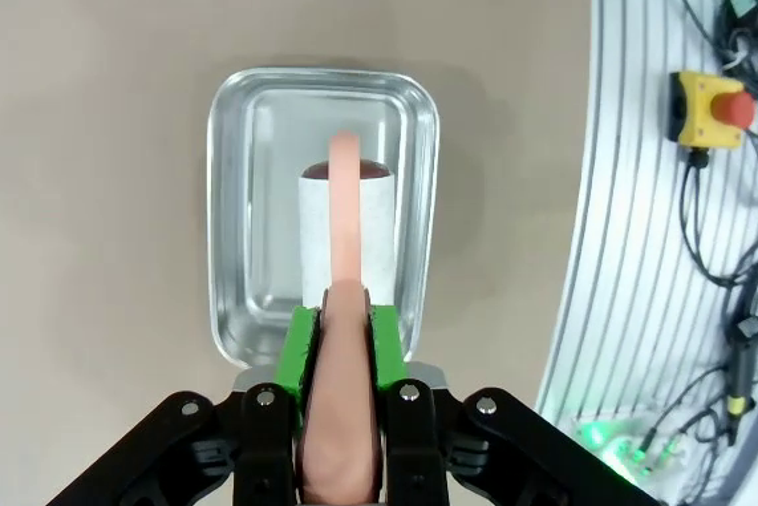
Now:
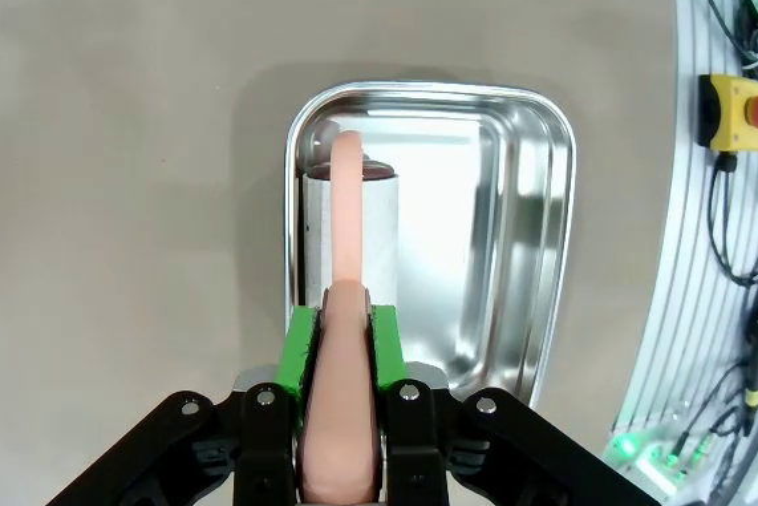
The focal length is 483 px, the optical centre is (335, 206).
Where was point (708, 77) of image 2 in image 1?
[678, 74]
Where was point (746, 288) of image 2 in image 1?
[727, 289]
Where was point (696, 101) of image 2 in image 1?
[666, 97]
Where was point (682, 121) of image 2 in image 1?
[651, 116]
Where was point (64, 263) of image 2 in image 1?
[71, 204]
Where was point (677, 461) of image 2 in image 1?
[644, 458]
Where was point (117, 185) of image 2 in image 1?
[112, 146]
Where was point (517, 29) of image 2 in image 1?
[422, 27]
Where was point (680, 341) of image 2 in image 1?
[650, 336]
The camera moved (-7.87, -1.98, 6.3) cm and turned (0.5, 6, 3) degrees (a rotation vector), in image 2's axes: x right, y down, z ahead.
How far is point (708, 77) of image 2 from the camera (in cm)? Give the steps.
In image 1: (678, 74)
Lens distortion: too large to triangulate
Estimated depth ≈ 38.9 cm
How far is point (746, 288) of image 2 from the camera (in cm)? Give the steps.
In image 1: (727, 289)
Lens distortion: too large to triangulate
Estimated depth ≈ 47.2 cm
